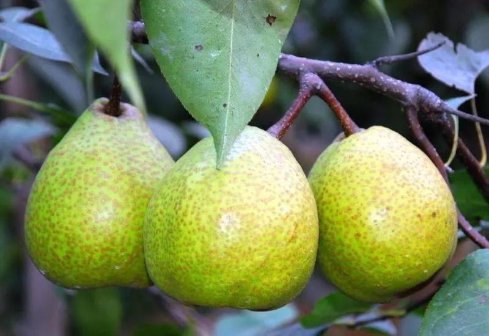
For this image, determine the depth of the cluster of pear at pixel (236,215).
0.455 meters

Depth of the green leaf at pixel (333,309) from the viewer?
0.636 meters

Pixel (324,230) — depth?
0.499 meters

Given the green pear at pixel (95,201) and pixel (104,36), return the one closer to the camera.
pixel (104,36)

Can you tell if pixel (327,198) is more than 1 meter away from the camera?
no

